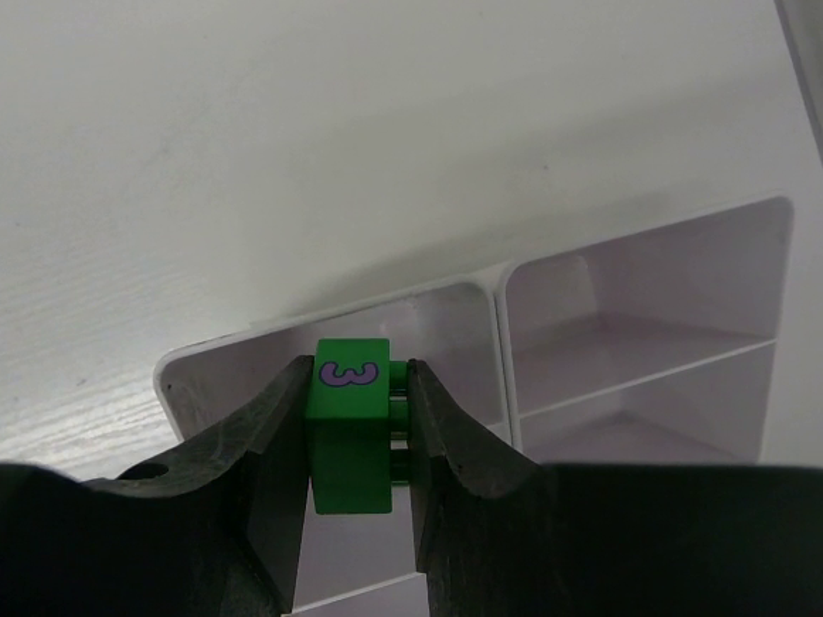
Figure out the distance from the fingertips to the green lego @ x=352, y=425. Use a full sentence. The straight-line distance between the gripper tips and the green lego @ x=352, y=425 is 1 in.
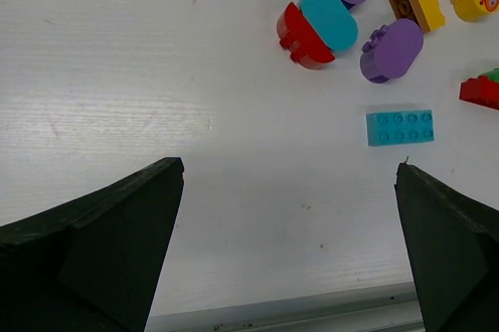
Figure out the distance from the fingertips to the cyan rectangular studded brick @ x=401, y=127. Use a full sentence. The straight-line distance between the gripper tips and the cyan rectangular studded brick @ x=401, y=127 is 10 in.
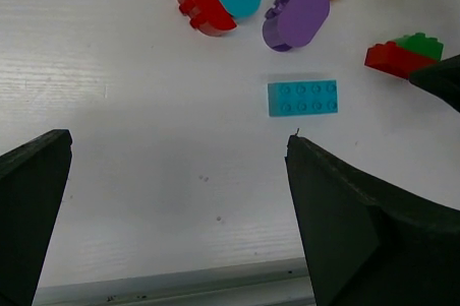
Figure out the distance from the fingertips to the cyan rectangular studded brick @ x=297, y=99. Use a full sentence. The straight-line distance between the gripper tips and the cyan rectangular studded brick @ x=297, y=99 is 9 in.
